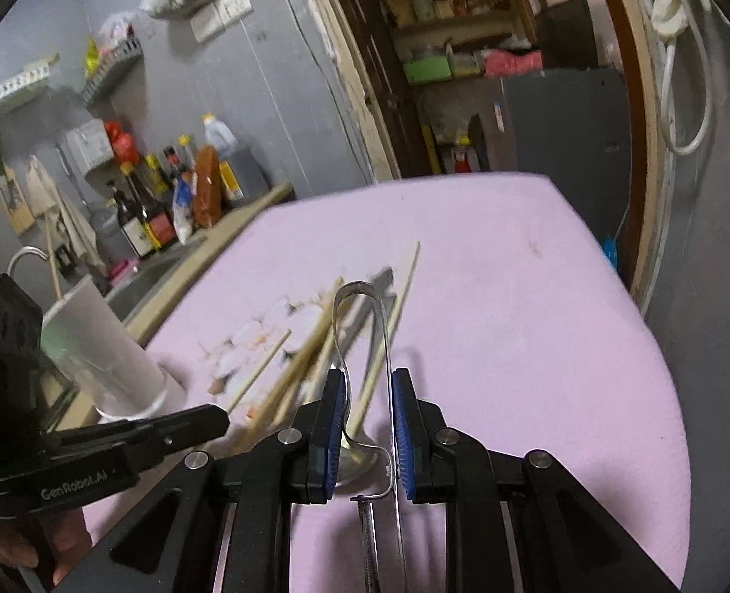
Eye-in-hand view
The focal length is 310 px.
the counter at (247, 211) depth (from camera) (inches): 24.5
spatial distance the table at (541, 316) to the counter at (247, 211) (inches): 24.3
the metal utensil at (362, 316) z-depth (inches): 9.1
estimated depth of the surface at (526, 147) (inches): 31.6
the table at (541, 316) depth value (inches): 6.7
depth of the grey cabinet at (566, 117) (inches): 27.5
